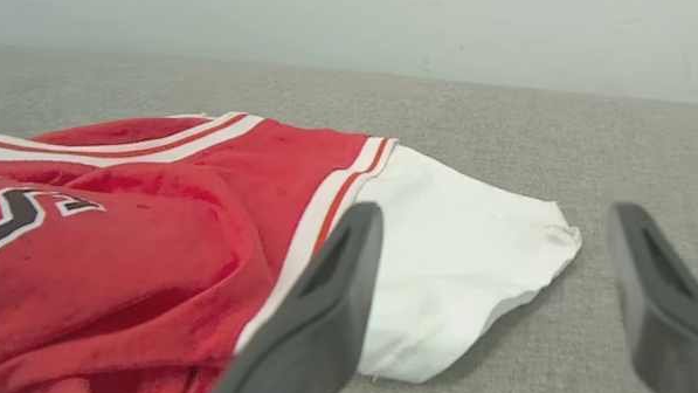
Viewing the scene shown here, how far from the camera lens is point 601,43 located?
1.773 ft

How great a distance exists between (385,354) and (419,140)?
0.562 feet

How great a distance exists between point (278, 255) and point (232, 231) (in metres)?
0.021

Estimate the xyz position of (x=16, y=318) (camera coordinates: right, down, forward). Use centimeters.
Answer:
(-10.0, 3.8, 20.3)

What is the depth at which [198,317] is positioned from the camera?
0.690 ft

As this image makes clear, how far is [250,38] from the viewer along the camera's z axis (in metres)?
0.675

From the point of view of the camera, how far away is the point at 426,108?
1.293 feet

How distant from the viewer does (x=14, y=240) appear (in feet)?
0.678

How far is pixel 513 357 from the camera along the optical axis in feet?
0.710

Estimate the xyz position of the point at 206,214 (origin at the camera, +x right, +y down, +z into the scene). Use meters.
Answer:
(-0.056, 0.007, 0.252)

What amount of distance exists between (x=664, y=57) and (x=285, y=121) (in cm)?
39.4

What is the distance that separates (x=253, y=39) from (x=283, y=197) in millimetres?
438

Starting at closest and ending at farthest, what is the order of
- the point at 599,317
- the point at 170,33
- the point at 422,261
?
the point at 599,317 → the point at 422,261 → the point at 170,33

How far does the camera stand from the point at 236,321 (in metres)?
0.214

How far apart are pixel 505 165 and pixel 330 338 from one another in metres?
0.256

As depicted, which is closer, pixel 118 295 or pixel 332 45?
pixel 118 295

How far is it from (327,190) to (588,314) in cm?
13.3

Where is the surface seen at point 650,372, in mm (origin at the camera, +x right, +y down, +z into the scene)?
(45, 27, 78)

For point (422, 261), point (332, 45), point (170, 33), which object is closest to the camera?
point (422, 261)

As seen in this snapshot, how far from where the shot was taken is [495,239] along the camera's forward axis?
25.8 cm

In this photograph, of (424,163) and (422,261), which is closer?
(422,261)

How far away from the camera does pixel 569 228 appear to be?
0.858ft

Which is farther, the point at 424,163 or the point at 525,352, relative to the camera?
the point at 424,163
